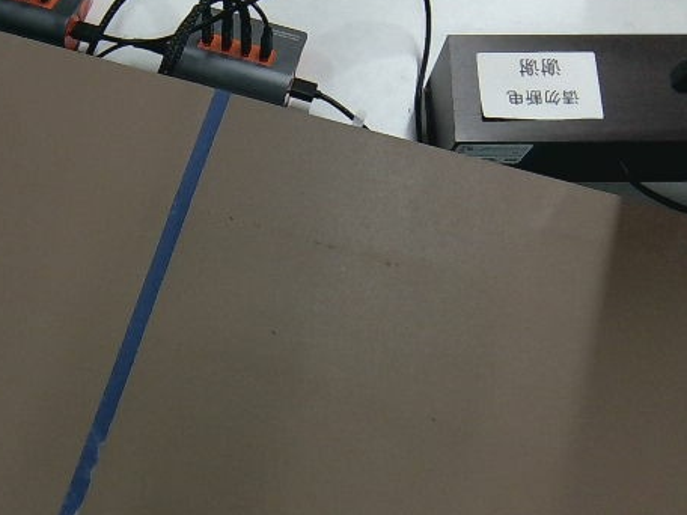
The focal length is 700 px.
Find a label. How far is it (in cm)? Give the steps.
Pixel: (523, 85)
Endpoints: (479, 85), (598, 85)
Span in the image = 598 - 479 = 119 px
Actual span ≈ 8.0 cm
Distance from the camera = focal length · actual span / span in the image = 700 · 8.0 / 119 = 47.1 cm
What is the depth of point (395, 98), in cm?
54.1
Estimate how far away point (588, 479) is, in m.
0.376
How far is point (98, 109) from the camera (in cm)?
43.1
